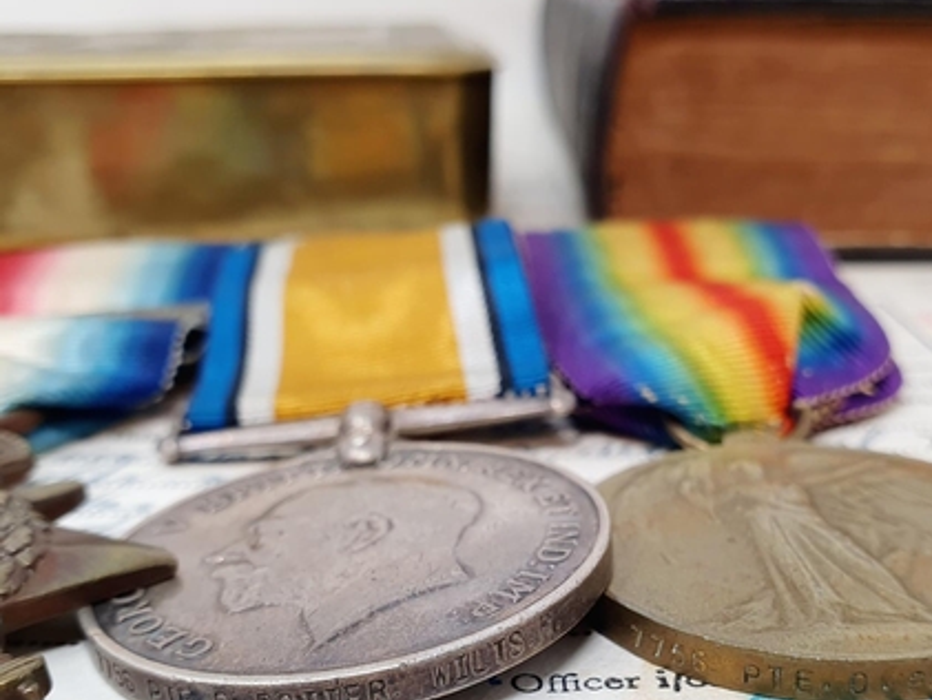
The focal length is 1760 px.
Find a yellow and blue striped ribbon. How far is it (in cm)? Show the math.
Location: (368, 324)
Opposite edges: (209, 346), (527, 302)
Apparent span = sqrt((527 - 209)^2 + (346 - 302)^2) = 321 px
Physical span: about 2.7 cm
Depth = focal length * physical span / apparent span = 1760 * 2.7 / 321 = 14.8 cm
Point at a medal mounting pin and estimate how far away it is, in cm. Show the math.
Location: (364, 428)
Opposite edges: (160, 450), (572, 402)
Apparent span = sqrt((572 - 160)^2 + (450 - 402)^2) = 415 px
Physical span: about 3.3 cm
Depth = focal length * physical span / apparent span = 1760 * 3.3 / 415 = 14.0 cm
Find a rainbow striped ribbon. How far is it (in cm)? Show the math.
Location: (707, 322)
Opposite edges: (534, 286), (893, 366)
Apparent span = sqrt((893 - 534)^2 + (366 - 286)^2) = 368 px
Physical span: about 3.0 cm
Depth = focal length * physical span / apparent span = 1760 * 3.0 / 368 = 14.3 cm
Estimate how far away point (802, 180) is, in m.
0.185
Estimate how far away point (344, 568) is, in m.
0.113
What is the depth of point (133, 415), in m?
0.150
